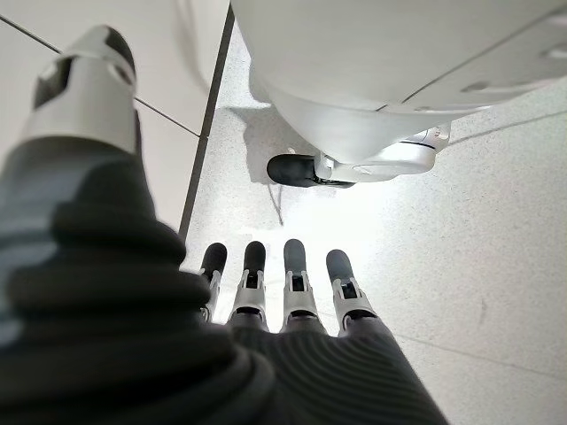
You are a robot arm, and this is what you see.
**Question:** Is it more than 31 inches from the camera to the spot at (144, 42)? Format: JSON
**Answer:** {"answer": false}

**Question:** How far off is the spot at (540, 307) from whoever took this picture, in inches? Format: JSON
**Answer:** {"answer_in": 21.6}

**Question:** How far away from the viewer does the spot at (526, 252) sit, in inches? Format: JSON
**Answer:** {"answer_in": 21.8}

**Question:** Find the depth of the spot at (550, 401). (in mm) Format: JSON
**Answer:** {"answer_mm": 542}

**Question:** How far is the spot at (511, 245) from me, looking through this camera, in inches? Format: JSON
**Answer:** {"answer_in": 21.9}

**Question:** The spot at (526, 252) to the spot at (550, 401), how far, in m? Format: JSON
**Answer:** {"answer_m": 0.291}

